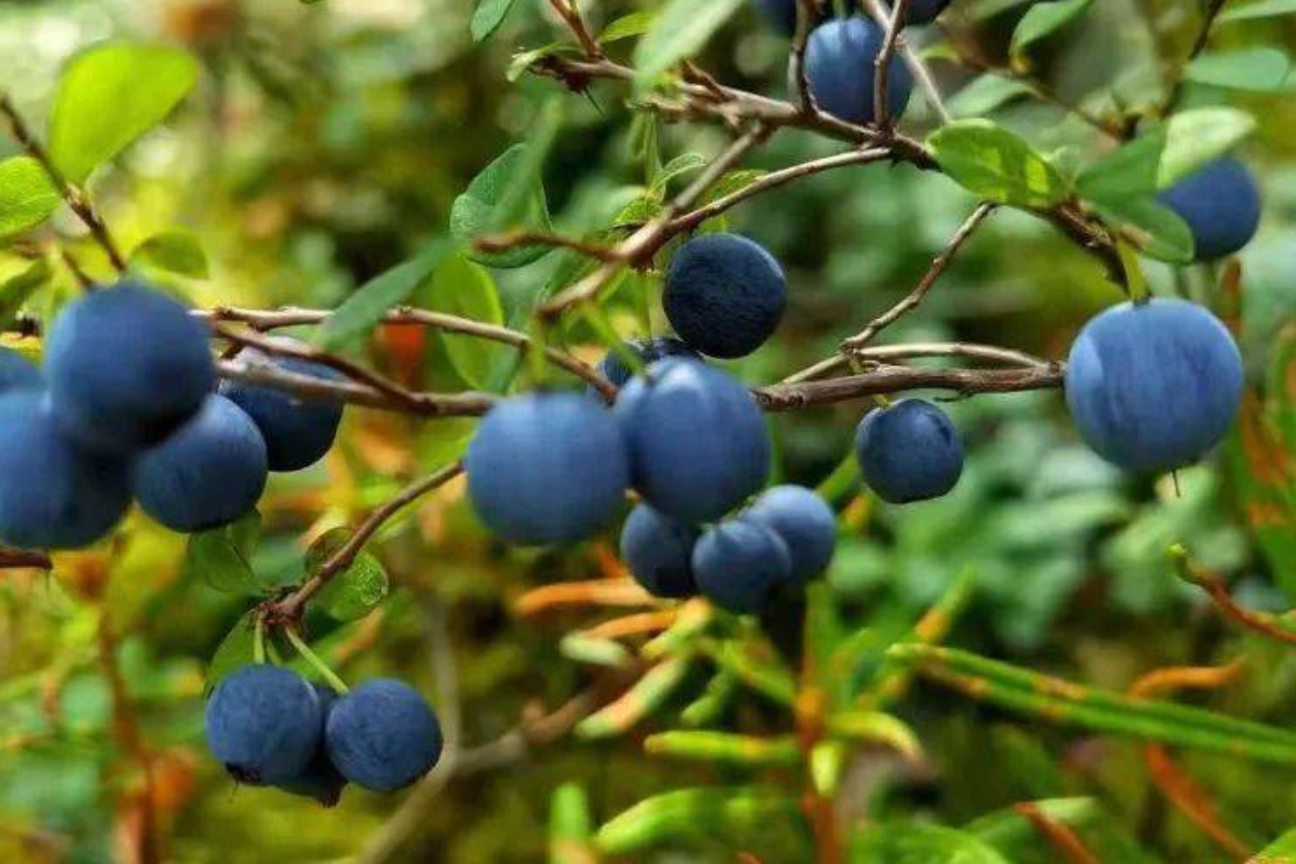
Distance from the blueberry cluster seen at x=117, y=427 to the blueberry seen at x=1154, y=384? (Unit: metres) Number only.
0.062
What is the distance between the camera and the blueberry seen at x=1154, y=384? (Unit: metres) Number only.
0.135
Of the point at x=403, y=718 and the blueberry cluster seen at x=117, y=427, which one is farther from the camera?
point at x=403, y=718
